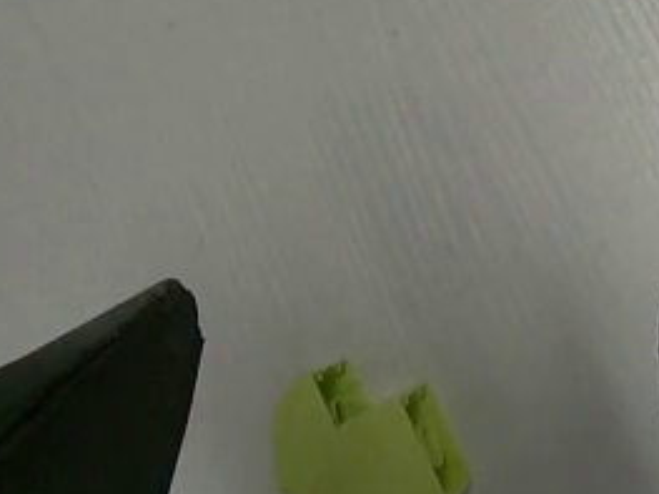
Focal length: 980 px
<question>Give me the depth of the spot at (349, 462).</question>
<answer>26 centimeters</answer>
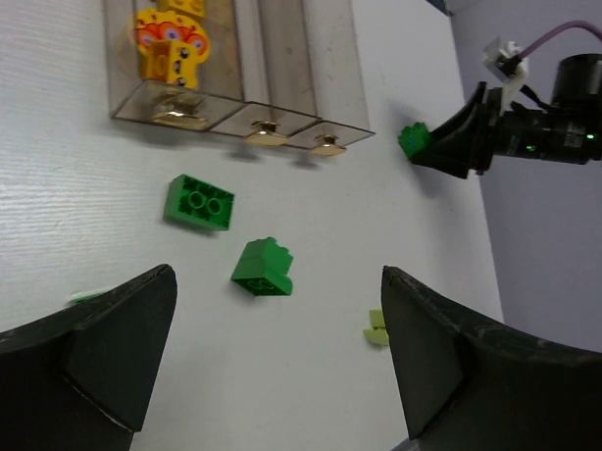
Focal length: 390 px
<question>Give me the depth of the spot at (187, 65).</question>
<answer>26 centimeters</answer>
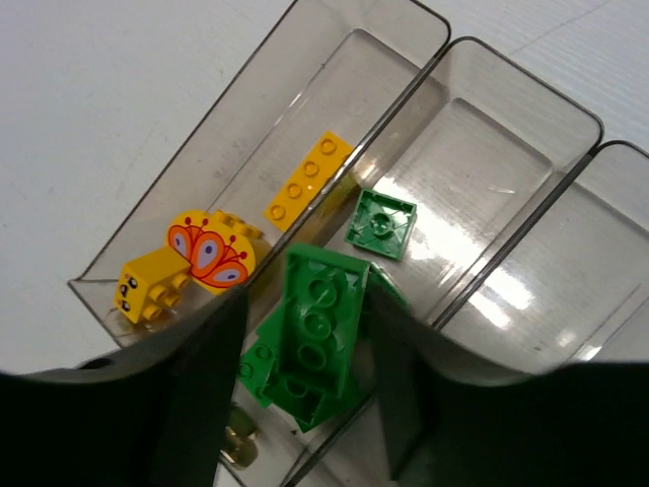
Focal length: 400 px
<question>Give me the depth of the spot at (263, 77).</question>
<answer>22 centimeters</answer>
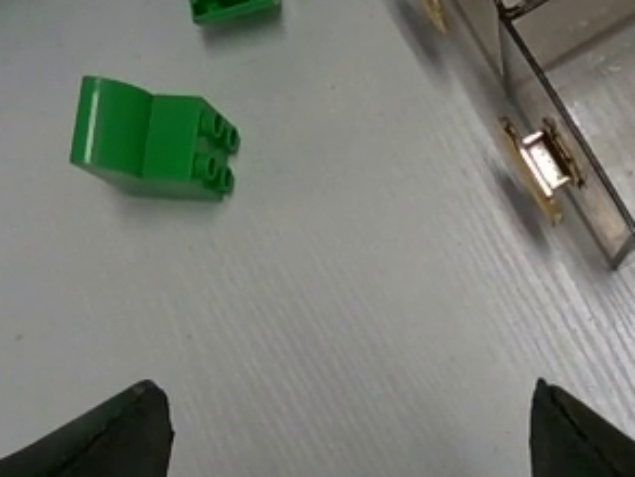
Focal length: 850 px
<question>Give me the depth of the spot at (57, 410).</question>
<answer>34 centimeters</answer>
